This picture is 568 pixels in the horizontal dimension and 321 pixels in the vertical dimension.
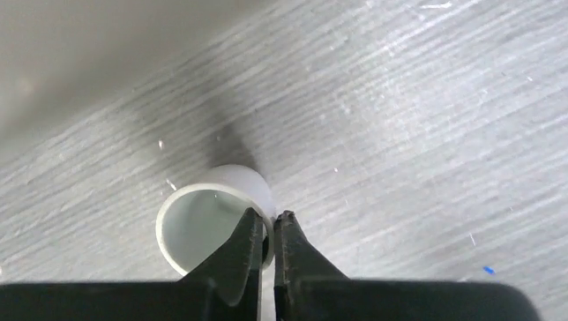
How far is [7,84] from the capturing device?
0.521ft

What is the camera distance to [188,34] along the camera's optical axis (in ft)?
0.514

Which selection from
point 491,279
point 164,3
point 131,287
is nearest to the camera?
point 131,287

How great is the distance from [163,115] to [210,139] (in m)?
0.023

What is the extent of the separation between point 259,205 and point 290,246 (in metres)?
0.039

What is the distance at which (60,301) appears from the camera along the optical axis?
0.032 meters

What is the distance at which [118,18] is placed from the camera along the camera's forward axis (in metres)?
0.151

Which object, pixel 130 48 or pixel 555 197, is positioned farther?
pixel 555 197

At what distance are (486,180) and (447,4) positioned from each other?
83 millimetres

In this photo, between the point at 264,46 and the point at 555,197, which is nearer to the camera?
the point at 264,46

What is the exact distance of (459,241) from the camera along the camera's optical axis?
0.195 meters

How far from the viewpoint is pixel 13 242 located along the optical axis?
0.186 meters

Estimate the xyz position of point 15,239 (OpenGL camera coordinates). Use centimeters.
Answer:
(-13.5, -4.0, -18.6)

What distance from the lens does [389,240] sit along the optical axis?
0.193 metres

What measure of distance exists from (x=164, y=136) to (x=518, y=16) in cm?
15.9

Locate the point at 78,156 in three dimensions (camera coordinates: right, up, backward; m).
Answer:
(-0.094, 0.002, -0.173)

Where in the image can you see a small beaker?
(197, 221)

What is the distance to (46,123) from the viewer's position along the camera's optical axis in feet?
0.547
